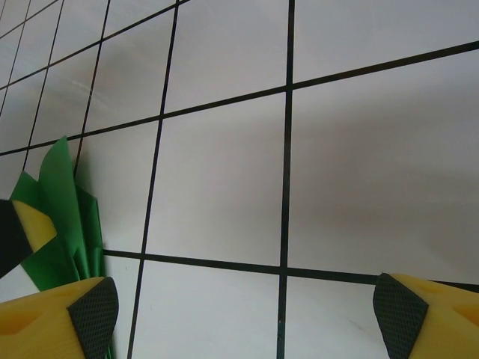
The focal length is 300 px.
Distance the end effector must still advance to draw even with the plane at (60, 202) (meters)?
~0.146 m
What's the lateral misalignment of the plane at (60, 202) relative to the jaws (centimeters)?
left 15.4 cm
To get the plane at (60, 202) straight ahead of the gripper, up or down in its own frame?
down
